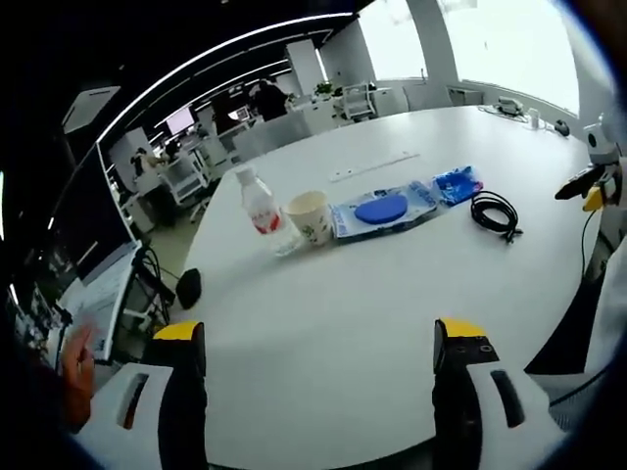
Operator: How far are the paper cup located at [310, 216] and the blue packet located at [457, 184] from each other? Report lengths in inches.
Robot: I get 13.2 in.
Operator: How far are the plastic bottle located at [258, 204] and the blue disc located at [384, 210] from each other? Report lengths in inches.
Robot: I get 9.2 in.
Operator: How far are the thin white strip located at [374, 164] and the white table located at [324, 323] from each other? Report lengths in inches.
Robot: I get 18.5 in.
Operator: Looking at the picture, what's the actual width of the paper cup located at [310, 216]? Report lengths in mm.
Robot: Just about 63 mm.
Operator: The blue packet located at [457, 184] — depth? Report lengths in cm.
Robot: It's 38.0 cm away.
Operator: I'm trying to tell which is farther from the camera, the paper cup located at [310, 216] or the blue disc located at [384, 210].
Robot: Looks like the blue disc.
